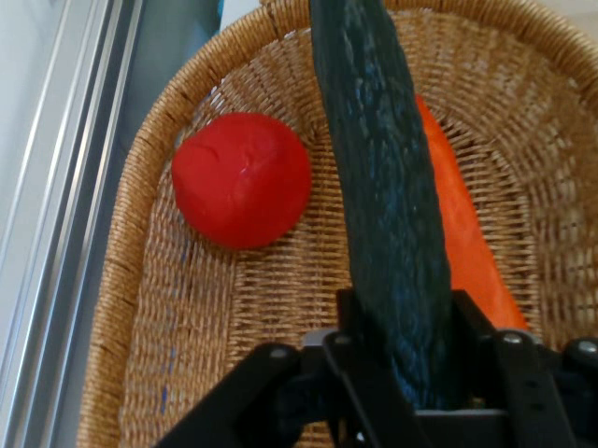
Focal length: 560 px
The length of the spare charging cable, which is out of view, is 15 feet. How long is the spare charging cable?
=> The spare charging cable is 15 feet long.
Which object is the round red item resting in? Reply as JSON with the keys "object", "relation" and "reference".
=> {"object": "round red item", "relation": "in", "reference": "woven basket"}
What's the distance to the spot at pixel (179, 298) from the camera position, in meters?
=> approximately 0.333 m
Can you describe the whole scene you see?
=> You are looking down into a tan woven basket that holds a red tomato and an orange carrot. A long dark green cucumber is between your black gripper fingers, passing in front of the carrot. Silvery metal rails run along the left side of the view.
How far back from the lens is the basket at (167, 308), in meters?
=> approximately 0.328 m
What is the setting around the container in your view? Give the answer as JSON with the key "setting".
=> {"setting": "indoors, beside a metal-framed edge or track"}
